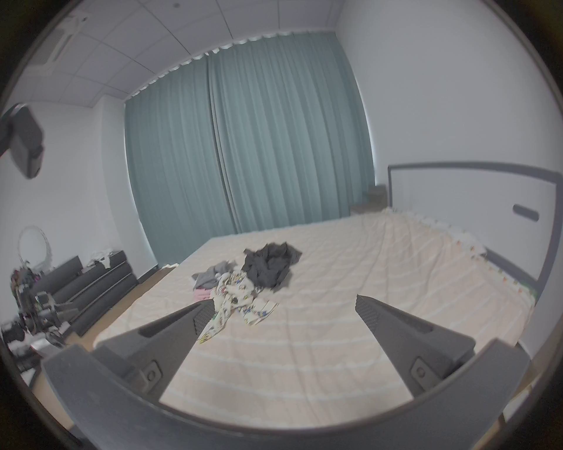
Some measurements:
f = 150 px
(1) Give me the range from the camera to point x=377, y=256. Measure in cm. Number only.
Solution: 67
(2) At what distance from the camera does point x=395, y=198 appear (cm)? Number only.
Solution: 123
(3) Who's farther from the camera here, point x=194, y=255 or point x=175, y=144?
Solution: point x=175, y=144
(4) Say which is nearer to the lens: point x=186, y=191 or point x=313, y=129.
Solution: point x=313, y=129
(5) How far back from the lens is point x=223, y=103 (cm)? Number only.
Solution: 139
